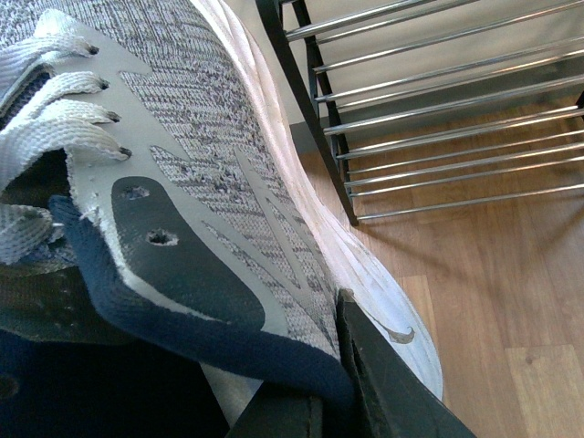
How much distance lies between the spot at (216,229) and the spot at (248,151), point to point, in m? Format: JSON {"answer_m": 0.035}
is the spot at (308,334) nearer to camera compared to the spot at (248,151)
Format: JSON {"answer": true}
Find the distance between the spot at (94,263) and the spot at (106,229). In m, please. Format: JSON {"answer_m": 0.006}
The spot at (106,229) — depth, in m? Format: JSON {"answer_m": 0.063}
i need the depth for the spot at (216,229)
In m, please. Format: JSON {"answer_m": 0.071}
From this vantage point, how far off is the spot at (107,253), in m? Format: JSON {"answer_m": 0.061}
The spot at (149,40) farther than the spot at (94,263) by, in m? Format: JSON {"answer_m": 0.044}
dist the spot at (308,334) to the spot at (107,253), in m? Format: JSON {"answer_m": 0.039}
